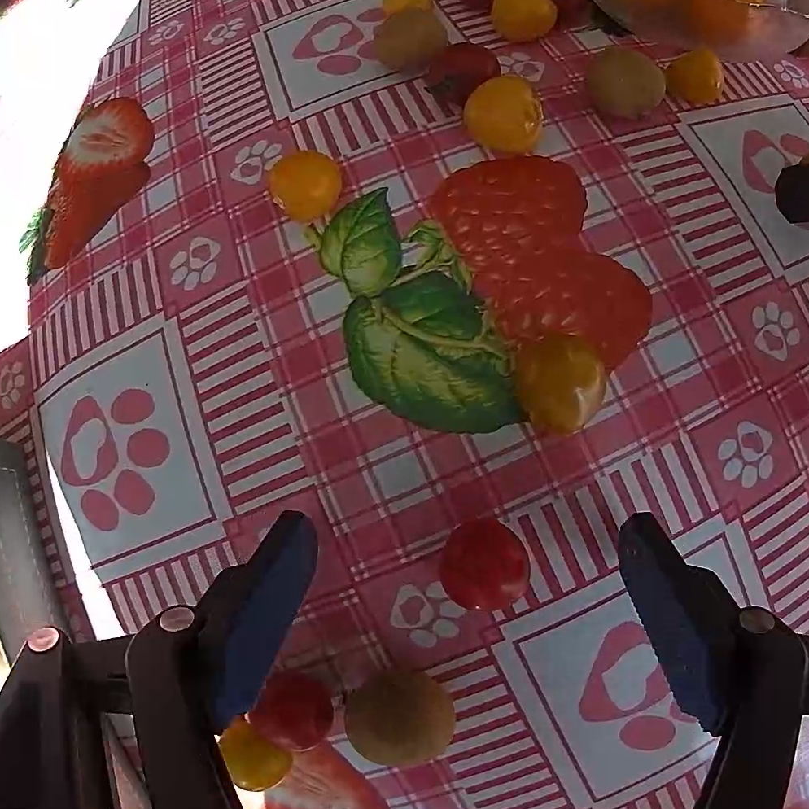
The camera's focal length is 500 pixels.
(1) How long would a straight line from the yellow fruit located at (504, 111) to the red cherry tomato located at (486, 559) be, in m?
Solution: 0.119
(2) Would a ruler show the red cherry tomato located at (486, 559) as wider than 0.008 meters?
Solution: Yep
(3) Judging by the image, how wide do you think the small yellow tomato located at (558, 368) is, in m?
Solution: 0.021
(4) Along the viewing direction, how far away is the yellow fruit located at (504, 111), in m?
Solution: 0.128
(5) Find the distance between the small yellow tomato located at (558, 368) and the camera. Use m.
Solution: 0.114
